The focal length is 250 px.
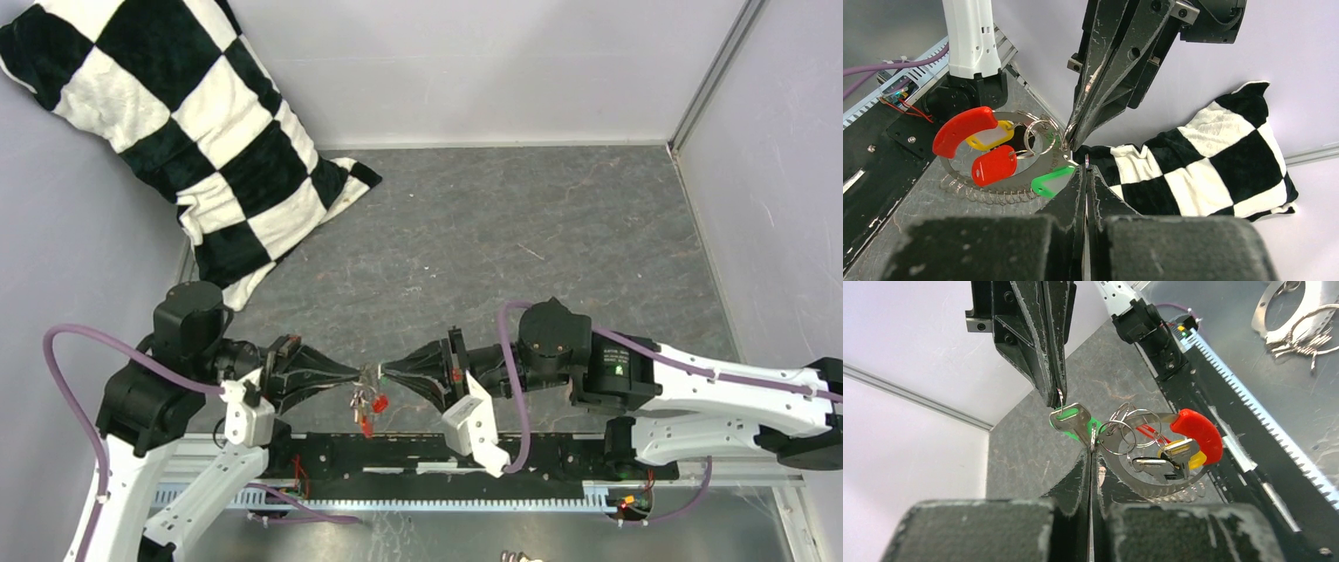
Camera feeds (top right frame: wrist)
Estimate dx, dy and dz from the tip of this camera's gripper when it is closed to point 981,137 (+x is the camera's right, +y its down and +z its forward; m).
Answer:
(-0.071, -0.020, 0.019)

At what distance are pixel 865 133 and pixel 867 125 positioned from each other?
0.51 inches

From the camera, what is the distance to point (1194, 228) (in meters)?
0.033

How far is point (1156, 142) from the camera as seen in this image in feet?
2.416

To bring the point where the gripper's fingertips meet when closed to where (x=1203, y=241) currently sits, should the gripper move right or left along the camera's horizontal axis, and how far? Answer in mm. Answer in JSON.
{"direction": "right", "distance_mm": 16}

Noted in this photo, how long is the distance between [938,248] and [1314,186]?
0.973 m

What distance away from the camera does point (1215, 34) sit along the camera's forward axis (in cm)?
24.1

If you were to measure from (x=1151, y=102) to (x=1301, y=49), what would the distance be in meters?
0.362

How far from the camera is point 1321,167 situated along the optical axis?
0.731 m

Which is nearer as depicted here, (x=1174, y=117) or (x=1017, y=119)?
(x=1017, y=119)

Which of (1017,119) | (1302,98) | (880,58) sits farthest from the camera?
(1302,98)

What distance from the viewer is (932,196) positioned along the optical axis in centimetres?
41.2

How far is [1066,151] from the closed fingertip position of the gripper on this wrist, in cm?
2.5

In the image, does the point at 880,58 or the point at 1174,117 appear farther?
the point at 1174,117

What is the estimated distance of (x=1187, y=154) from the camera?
0.682 m

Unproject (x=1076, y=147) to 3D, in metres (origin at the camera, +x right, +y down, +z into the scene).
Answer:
(-0.010, 0.005, 0.185)

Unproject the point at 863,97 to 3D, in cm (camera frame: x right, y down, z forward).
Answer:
(-33.7, -6.5, 37.4)

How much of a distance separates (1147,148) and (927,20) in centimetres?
59.7

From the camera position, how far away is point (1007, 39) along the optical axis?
678 millimetres

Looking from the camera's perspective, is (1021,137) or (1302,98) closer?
(1021,137)

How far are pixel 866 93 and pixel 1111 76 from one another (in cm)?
40.4

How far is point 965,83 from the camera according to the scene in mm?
372

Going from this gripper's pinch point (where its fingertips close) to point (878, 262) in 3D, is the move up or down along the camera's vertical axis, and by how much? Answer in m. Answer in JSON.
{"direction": "down", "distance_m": 0.144}

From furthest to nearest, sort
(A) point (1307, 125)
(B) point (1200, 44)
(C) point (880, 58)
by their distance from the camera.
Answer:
(A) point (1307, 125)
(B) point (1200, 44)
(C) point (880, 58)

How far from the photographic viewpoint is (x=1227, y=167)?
0.652 m

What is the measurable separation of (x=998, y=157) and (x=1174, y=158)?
23.63 inches

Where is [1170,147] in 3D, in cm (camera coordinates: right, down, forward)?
(22.9, 1.5, 71.4)
